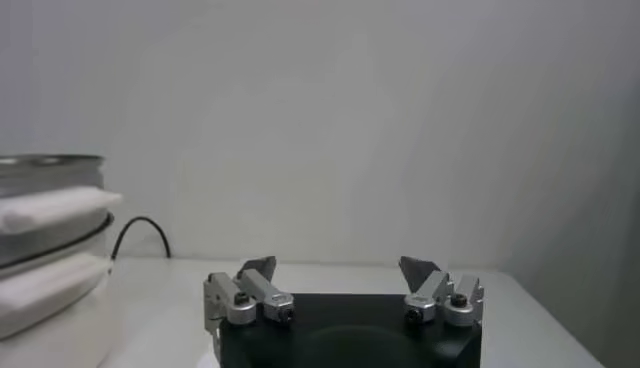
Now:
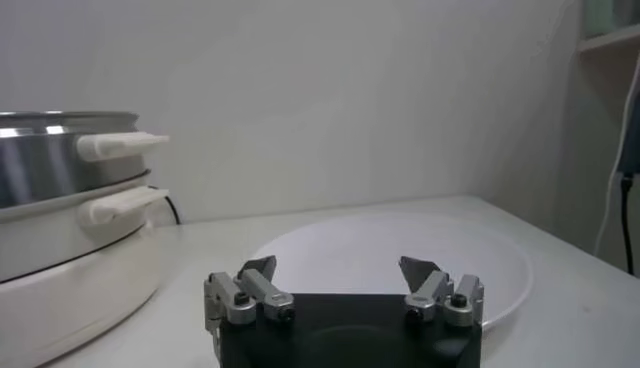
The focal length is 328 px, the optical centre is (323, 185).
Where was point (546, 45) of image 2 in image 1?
[621, 103]
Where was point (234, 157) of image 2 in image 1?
[234, 193]
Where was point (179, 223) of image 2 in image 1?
[169, 256]
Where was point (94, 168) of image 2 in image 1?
[3, 240]
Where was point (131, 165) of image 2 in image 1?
[74, 225]
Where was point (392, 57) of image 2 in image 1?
[425, 101]
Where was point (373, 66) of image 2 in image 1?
[401, 109]
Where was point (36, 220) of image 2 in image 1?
out of view
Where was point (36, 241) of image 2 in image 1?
out of view
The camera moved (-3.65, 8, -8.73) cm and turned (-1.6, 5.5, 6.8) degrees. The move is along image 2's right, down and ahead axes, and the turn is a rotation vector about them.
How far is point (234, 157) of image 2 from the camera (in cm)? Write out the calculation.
Match in image 1: (234, 193)
Lens distortion: small
Without the rotation = (234, 193) rotated by (1.6, -5.5, -6.8) degrees = (200, 197)
Disparity in y = 197 - 157 = 40 px
Pixels from centre = 197 - 185 = 12 px
Depth = (focal length · move down - pixels from centre · move ahead) / disparity = (328 · 8 - 12 · (-8.73)) / 40 = (2624 - (-104.76)) / 40 = 2728.76 / 40 = 68.2 cm
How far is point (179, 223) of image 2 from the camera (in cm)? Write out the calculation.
Match in image 1: (169, 256)
Lens distortion: small
Without the rotation = (169, 256) rotated by (1.6, -5.5, -6.8) degrees = (140, 270)
Disparity in y = 270 - 223 = 47 px
Pixels from centre = 270 - 185 = 85 px
Depth = (focal length · move down - pixels from centre · move ahead) / disparity = (328 · 8 - 85 · (-8.73)) / 47 = (2624 - (-742.05)) / 47 = 3366.05 / 47 = 71.6 cm
